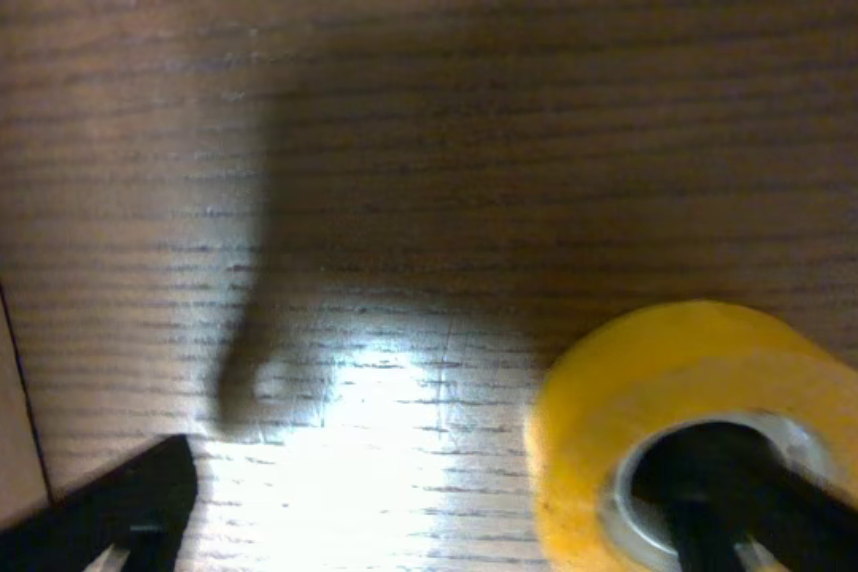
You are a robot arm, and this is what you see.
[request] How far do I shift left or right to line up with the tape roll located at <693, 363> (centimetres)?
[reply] right 3.9
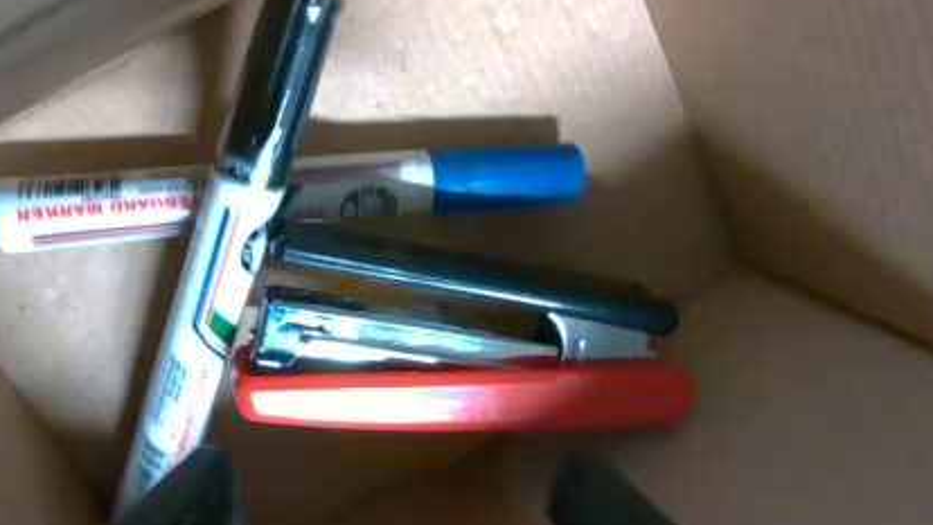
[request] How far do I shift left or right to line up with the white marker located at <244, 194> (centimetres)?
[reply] left 2.4
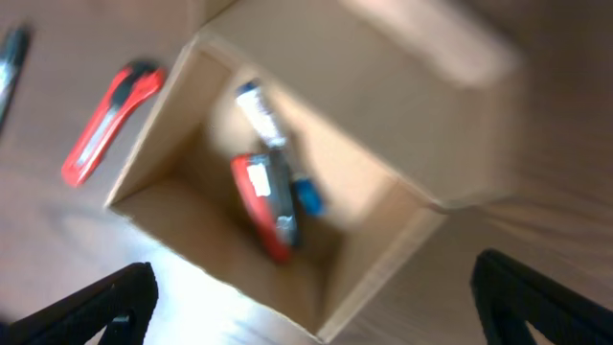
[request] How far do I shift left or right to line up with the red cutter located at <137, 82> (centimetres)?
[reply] left 15.7
